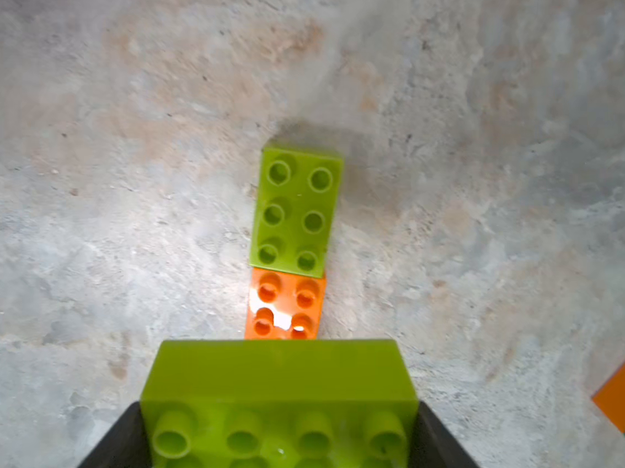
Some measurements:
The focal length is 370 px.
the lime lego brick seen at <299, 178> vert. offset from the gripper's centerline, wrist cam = up by 31 millimetres
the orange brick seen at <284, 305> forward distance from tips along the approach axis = 65 millimetres
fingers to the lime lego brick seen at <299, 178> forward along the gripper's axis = 73 millimetres
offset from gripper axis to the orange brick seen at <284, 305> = right by 4 millimetres, then down by 22 millimetres
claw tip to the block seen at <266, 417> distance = 11 millimetres
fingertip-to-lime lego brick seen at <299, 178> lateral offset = right by 9 millimetres
